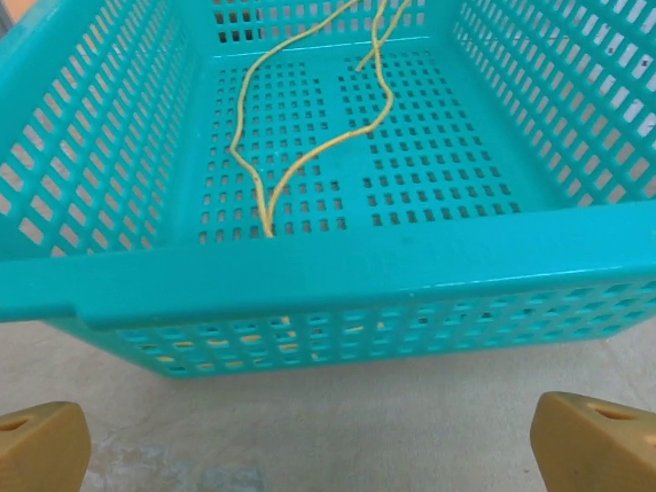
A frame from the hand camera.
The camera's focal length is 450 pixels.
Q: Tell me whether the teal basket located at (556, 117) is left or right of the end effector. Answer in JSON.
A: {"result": "right"}
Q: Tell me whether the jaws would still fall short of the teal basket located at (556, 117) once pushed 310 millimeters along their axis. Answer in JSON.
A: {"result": false}
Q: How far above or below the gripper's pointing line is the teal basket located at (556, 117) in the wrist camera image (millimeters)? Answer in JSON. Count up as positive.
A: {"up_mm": 35}
